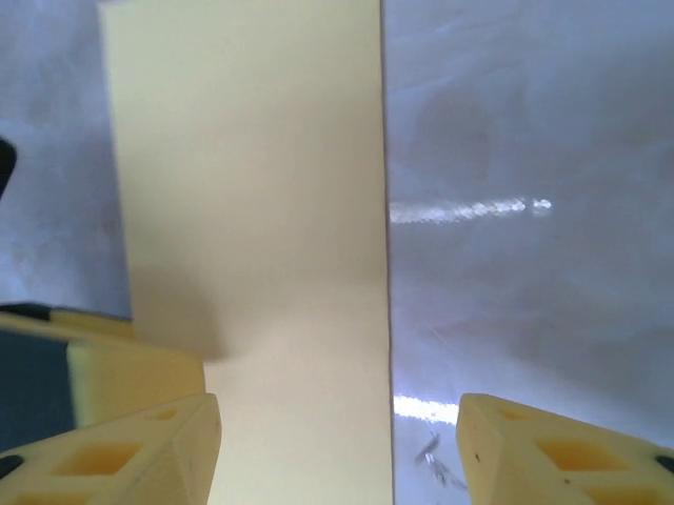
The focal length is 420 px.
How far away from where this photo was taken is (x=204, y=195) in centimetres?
15.5

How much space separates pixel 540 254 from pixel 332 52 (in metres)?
0.08

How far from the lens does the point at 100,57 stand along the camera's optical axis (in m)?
0.17

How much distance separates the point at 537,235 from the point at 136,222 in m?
0.16

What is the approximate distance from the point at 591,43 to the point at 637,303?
0.06 meters

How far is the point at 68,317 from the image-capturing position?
153mm

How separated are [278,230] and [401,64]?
0.06m

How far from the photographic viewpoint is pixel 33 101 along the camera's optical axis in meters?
0.20

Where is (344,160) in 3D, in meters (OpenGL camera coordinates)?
(0.002, 0.029, -0.125)

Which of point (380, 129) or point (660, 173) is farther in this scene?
point (380, 129)

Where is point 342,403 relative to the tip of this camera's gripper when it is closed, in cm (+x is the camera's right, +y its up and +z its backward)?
(0.1, -1.3, -4.4)

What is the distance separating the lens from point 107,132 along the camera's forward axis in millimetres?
178

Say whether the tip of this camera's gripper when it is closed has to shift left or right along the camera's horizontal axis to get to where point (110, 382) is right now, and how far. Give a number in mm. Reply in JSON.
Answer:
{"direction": "left", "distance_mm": 59}

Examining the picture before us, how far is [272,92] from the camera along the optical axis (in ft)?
0.44

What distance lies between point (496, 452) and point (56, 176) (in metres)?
0.22

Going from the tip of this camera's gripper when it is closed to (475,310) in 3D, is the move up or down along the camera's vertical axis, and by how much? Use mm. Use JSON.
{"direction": "up", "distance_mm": 21}

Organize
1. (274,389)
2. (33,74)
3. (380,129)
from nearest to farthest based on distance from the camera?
(380,129), (274,389), (33,74)

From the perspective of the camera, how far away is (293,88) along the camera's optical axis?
0.13 meters

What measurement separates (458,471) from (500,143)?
0.307 ft

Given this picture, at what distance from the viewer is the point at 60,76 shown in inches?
7.45

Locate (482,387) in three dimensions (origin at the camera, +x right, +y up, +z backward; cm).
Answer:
(4.0, -3.6, -11.4)

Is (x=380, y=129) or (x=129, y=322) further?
(x=129, y=322)

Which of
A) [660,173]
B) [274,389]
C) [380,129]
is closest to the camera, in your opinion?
[660,173]

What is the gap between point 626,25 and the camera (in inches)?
3.47

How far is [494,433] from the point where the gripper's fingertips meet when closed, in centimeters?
3.4

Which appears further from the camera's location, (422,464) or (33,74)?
(33,74)

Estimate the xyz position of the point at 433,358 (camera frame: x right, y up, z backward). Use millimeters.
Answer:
(28, -29, -120)
